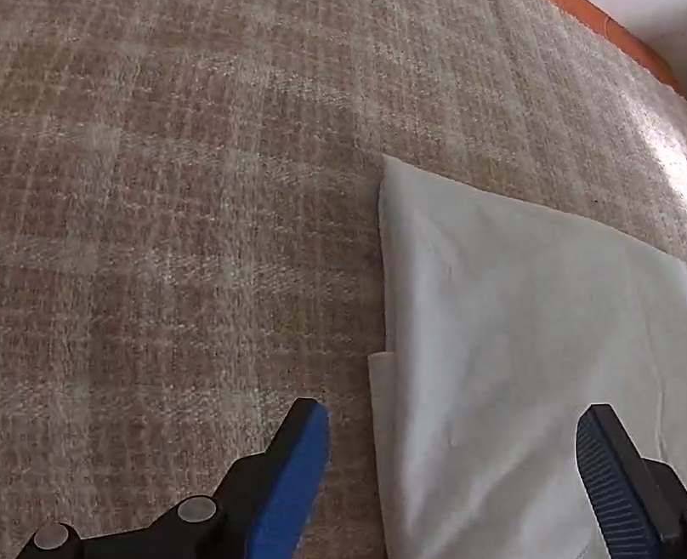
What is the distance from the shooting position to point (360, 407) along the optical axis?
15.7 centimetres

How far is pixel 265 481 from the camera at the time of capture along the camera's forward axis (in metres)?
0.09

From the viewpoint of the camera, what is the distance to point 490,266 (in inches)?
7.82

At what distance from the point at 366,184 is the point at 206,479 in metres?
0.12

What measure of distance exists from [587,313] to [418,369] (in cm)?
9.9

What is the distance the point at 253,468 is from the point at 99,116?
0.393 feet

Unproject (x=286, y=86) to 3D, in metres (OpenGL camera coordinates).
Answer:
(-0.024, 0.072, -0.189)

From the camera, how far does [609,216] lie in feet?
0.90

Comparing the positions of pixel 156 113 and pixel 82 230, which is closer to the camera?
pixel 82 230

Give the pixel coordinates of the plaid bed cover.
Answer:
(102,151)

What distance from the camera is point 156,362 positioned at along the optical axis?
134 millimetres

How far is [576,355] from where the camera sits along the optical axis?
0.20 metres

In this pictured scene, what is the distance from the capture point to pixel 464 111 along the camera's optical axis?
23.9 cm

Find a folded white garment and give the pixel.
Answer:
(527,363)

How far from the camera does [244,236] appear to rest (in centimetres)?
16.0

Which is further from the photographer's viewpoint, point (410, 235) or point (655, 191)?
point (655, 191)

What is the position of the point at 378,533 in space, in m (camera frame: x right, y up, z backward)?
(0.008, -0.076, -0.143)

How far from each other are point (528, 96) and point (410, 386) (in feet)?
0.65

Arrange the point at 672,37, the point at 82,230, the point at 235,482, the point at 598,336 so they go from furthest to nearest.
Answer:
the point at 672,37 → the point at 598,336 → the point at 82,230 → the point at 235,482
